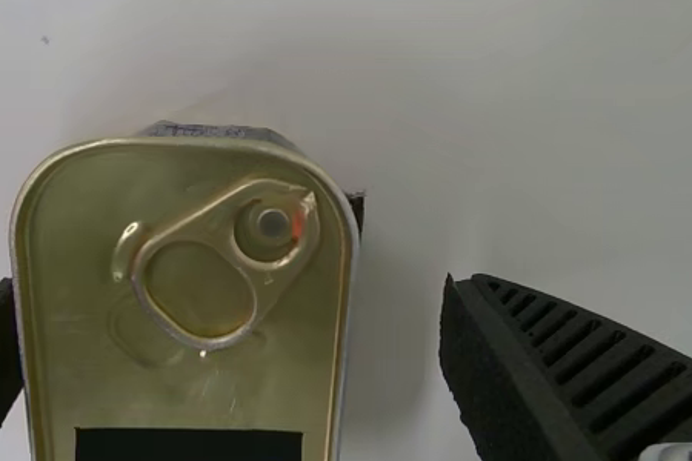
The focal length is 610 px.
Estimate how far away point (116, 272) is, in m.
0.101
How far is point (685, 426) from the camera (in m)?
0.072
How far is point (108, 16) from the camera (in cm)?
13.4
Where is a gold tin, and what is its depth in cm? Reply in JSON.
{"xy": [182, 255], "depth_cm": 10.0}
